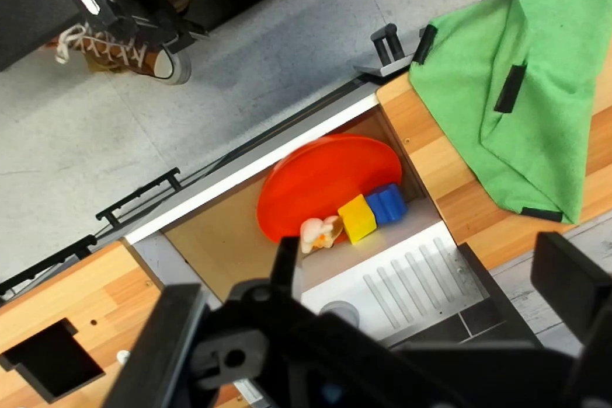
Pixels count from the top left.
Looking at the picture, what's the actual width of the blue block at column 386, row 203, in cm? Around 4.1cm across.
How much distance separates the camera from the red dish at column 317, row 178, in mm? Approximately 519mm.
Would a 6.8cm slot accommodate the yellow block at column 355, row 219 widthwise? yes
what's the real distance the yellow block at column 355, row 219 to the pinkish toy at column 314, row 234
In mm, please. I get 56mm.
